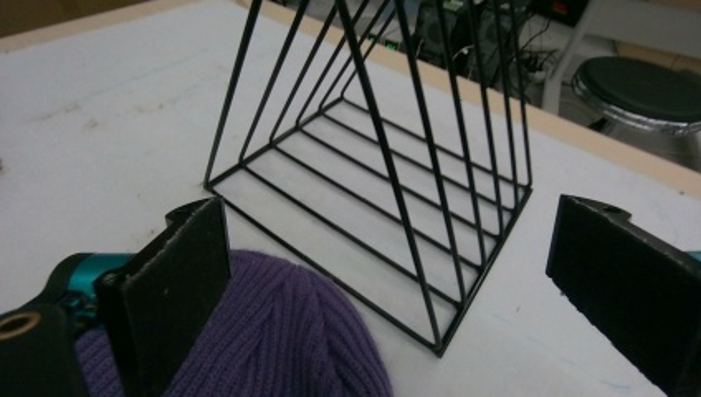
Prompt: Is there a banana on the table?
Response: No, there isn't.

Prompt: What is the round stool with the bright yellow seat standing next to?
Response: The stool's seat is dark green or black rather than bright yellow, and it stands near the table.

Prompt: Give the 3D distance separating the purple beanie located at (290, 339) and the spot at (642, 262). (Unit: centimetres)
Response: 14.6

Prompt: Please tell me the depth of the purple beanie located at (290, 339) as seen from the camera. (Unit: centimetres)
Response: 17.3

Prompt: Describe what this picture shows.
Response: A robot gripper's two black jaws are seen above a white tabletop with a black wire rack and a purple ribbed knit item, with a round stool and some cables in the background.

